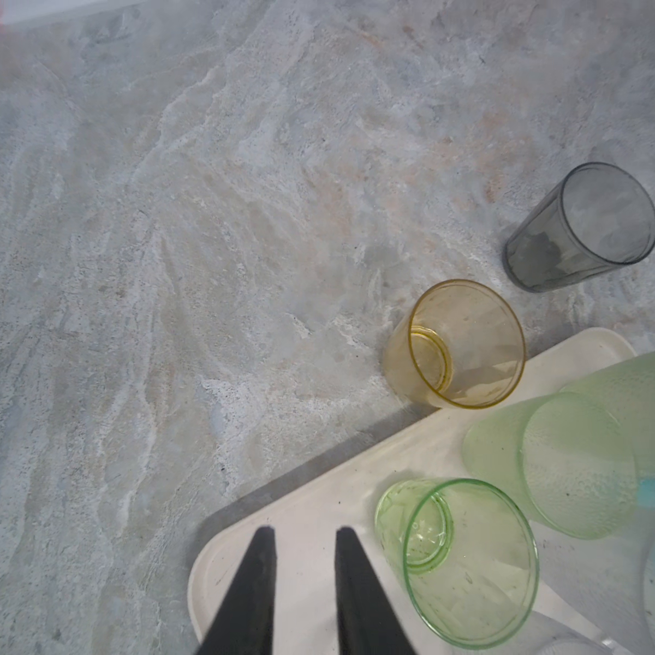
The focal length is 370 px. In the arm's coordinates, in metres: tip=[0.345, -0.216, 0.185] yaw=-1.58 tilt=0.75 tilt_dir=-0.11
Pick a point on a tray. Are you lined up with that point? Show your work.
Tray: pixel (337, 499)
Going straight down, the gripper lands at: (280, 485)
Gap right in the picture ≈ 0.040 m
Gap up in the picture ≈ -0.009 m
Picture right, in the arm's axes = (cos(yaw), sin(yaw)) = (cos(-1.58), sin(-1.58)) = (-0.009, -1.000)
Picture up, in the arm's axes = (-sin(yaw), cos(yaw)) = (1.000, -0.009)
Move = gap right × picture right + gap up × picture up = 0.040 × (-0.009, -1.000) + (-0.009) × (1.000, -0.009) = (-0.009, -0.040) m
Goal = tip + move = (0.345, -0.216) + (-0.009, -0.040) = (0.336, -0.256) m
Distance to move = √((-0.009)² + (-0.040)²) = 0.041 m
Lined up (within 0.02 m)? 0.041 ≥ 0.02, so no
